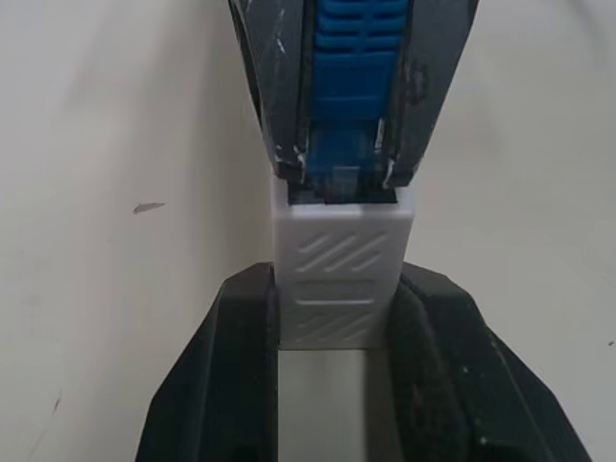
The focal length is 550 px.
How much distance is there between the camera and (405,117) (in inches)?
2.69

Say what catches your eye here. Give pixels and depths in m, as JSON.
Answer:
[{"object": "white coupler", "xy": [338, 260], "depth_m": 0.080}]

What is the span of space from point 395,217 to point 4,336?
0.09m

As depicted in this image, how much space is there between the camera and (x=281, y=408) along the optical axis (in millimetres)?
99

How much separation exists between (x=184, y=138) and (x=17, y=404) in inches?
3.36

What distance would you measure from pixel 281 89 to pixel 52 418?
0.08m

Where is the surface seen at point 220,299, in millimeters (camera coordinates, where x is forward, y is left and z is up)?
(75, 12, -9)

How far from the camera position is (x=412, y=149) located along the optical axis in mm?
70

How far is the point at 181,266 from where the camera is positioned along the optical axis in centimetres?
12.6

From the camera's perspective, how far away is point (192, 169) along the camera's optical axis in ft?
0.49

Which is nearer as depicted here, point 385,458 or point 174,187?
point 385,458

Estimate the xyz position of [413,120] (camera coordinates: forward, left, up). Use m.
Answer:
(0.068, -0.013, 0.014)

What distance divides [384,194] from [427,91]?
0.049 feet

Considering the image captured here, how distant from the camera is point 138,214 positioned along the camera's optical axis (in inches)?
5.45

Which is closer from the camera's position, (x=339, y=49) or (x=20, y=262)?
(x=339, y=49)

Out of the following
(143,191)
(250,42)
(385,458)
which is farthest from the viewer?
(143,191)

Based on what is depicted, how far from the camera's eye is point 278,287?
8.4 centimetres

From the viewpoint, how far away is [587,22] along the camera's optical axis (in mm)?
208
